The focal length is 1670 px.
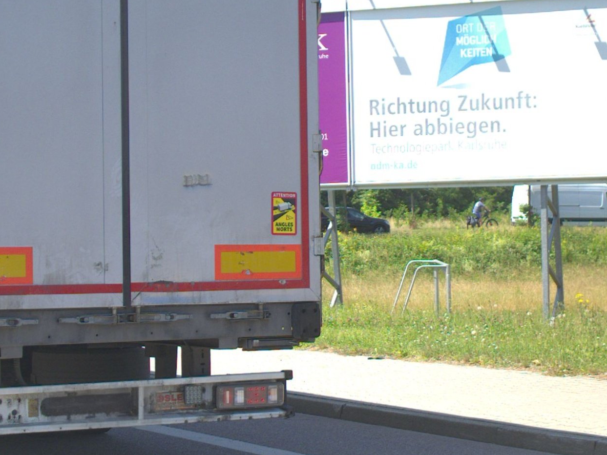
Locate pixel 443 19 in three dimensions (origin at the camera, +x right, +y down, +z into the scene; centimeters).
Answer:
(293, -433, 3526)

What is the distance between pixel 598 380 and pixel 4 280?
7.30 metres

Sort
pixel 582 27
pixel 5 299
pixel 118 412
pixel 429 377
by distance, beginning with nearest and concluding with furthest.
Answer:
pixel 5 299
pixel 118 412
pixel 429 377
pixel 582 27

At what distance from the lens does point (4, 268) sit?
837 centimetres

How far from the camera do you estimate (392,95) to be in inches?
1404

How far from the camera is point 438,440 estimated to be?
11883mm

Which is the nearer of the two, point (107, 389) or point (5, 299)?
point (5, 299)

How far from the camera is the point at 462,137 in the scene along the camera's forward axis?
35.2m

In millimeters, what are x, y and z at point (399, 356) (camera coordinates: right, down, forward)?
(976, 1306, 17107)

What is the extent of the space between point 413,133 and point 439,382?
21.1 metres

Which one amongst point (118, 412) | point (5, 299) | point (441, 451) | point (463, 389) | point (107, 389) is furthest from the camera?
point (463, 389)

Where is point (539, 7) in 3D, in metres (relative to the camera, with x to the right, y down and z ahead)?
(4.83, -4.49, 34.55)

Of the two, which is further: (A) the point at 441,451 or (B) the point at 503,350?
(B) the point at 503,350

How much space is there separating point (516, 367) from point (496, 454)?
14.3 feet

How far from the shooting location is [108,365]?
10.4 m

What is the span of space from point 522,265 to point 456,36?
1568 inches

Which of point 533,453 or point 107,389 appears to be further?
point 533,453

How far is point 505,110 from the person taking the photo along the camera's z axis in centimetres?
3487

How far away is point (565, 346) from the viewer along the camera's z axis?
1595 centimetres

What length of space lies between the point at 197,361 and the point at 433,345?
24.1 feet

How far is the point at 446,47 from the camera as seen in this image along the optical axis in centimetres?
3526

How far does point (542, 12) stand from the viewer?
3455 cm

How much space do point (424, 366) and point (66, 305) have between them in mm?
8021
